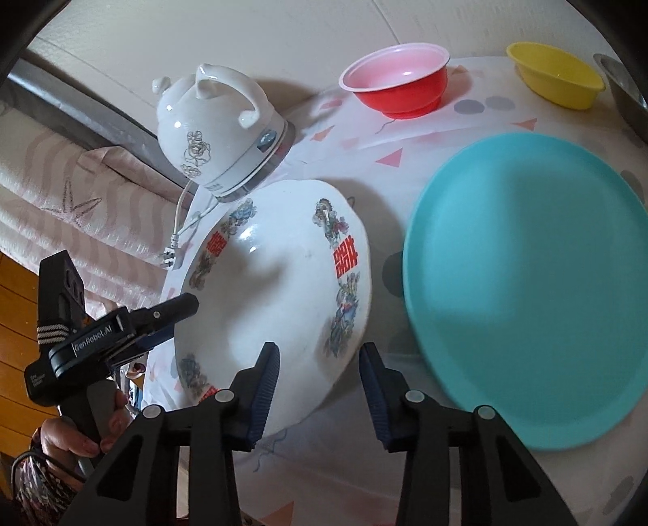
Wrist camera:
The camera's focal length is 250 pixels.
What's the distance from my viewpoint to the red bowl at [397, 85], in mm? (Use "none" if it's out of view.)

139

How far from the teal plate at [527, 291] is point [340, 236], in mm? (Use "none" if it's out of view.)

119

